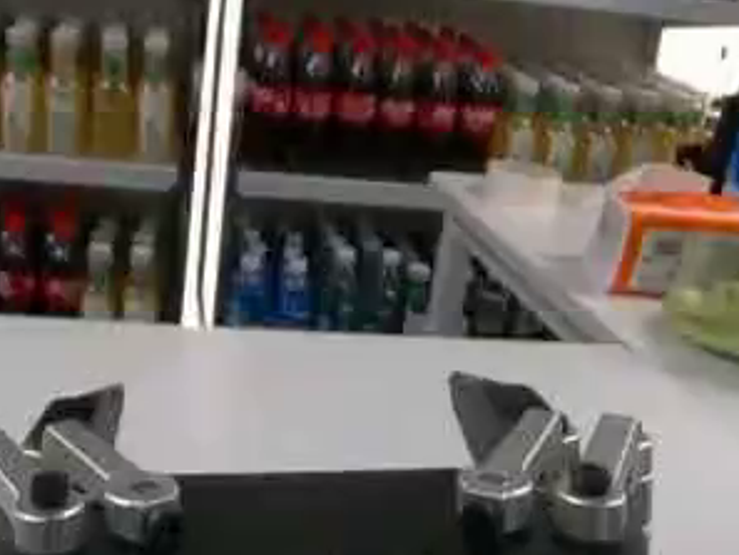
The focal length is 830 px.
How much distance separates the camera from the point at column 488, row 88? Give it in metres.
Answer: Somewhere near 1.39 m.
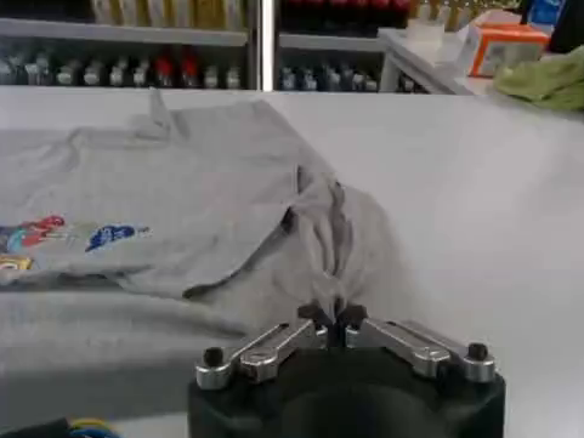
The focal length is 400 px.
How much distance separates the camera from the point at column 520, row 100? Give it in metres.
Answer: Somewhere near 0.70 m.
